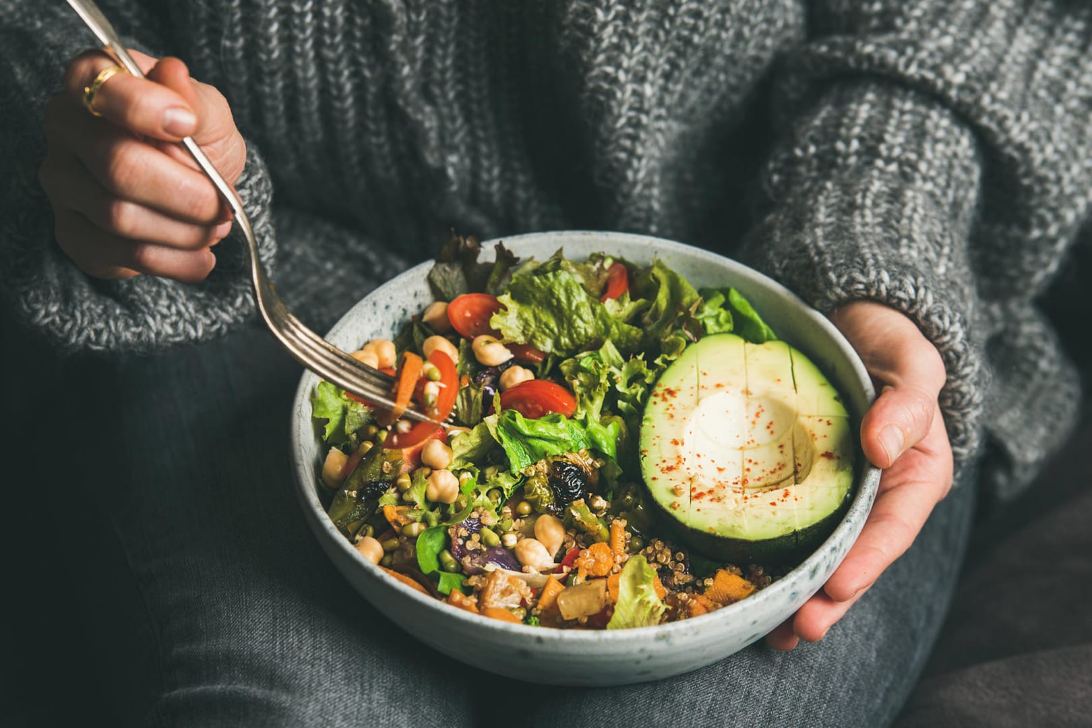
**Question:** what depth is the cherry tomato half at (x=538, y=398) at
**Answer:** The camera is separated from the cherry tomato half at (x=538, y=398) by 19.0 inches.

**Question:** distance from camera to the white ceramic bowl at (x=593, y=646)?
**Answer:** The distance from the camera to the white ceramic bowl at (x=593, y=646) is 16.0 inches.

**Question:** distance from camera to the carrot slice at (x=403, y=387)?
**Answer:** The z-distance from the camera to the carrot slice at (x=403, y=387) is 18.1 inches.

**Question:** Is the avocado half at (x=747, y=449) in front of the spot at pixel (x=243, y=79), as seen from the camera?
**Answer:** yep

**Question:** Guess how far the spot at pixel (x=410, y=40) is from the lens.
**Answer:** Relative to the camera, the spot at pixel (x=410, y=40) sits at a depth of 21.9 inches.

